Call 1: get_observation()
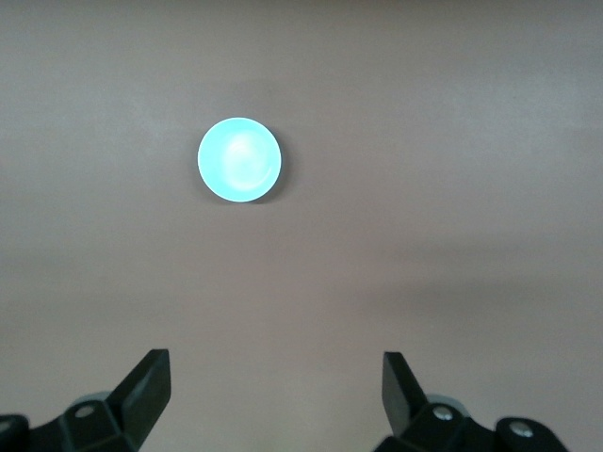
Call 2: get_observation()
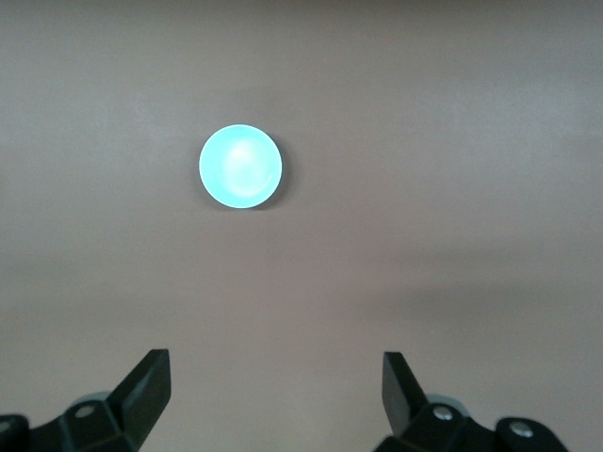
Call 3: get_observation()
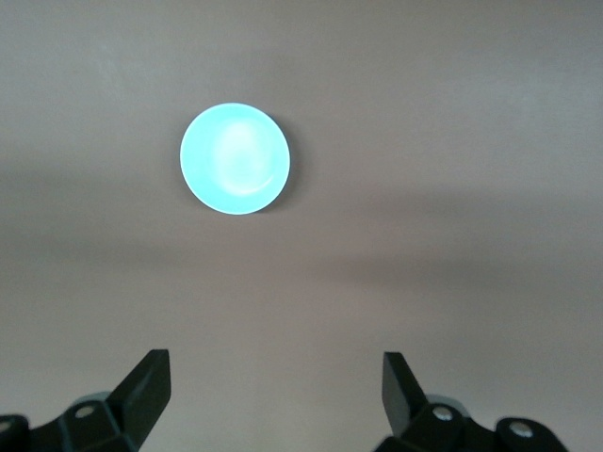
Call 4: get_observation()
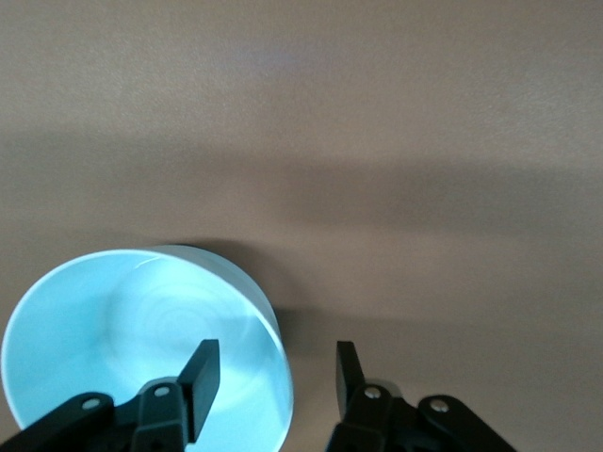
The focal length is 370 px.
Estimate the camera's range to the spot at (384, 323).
Around 17.9 centimeters.
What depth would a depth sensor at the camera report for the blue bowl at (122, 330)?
Around 18.6 centimeters.
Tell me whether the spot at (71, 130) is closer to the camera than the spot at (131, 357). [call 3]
Yep.
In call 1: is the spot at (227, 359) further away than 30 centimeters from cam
Yep.
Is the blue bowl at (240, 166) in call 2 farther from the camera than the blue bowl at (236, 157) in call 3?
Yep.
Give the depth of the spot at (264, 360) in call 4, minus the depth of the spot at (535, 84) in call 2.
-36.7 centimeters.
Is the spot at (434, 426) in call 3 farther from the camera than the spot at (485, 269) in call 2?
Nope.
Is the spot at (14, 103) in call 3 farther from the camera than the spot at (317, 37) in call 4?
Yep.
